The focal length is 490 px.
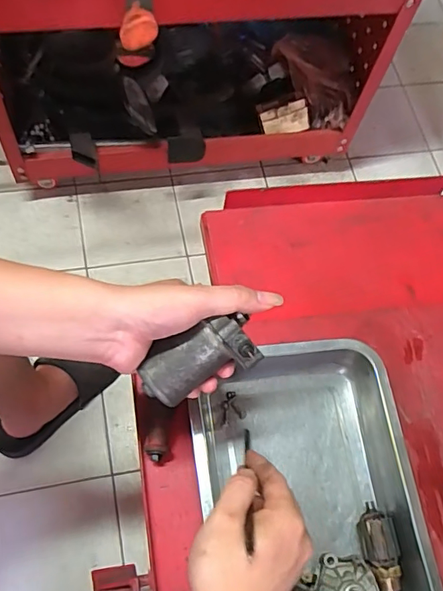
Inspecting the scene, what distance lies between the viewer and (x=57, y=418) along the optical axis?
0.77m

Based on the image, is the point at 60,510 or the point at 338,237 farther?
the point at 60,510

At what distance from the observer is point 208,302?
36.3 centimetres

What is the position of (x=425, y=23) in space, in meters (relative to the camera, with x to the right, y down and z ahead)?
(0.512, -0.671, 1.378)

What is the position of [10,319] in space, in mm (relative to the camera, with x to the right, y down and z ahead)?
(-148, 20, 334)

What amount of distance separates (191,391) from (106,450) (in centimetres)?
46.9

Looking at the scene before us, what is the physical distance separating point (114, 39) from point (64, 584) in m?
0.99

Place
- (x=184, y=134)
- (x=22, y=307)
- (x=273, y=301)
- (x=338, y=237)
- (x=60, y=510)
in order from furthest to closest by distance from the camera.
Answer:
(x=184, y=134) > (x=60, y=510) > (x=338, y=237) > (x=273, y=301) > (x=22, y=307)

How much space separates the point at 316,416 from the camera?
53.0cm

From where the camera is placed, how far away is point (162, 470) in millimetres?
485

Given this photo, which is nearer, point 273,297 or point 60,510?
point 273,297

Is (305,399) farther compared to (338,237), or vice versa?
(338,237)

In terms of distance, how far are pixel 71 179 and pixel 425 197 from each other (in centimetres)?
66.7

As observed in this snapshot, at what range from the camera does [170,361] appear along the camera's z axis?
38.0 centimetres

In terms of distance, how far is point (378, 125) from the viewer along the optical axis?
1194 millimetres

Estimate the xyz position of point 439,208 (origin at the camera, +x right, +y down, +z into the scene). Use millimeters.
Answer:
(296, -109, 709)

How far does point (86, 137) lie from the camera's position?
35.25 inches

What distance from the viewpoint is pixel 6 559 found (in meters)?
0.70

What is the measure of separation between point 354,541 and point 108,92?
0.85 m

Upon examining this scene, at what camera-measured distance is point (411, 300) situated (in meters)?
0.62

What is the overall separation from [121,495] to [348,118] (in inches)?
31.77

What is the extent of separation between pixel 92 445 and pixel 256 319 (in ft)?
1.34

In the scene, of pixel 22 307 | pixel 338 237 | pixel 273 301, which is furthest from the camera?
pixel 338 237
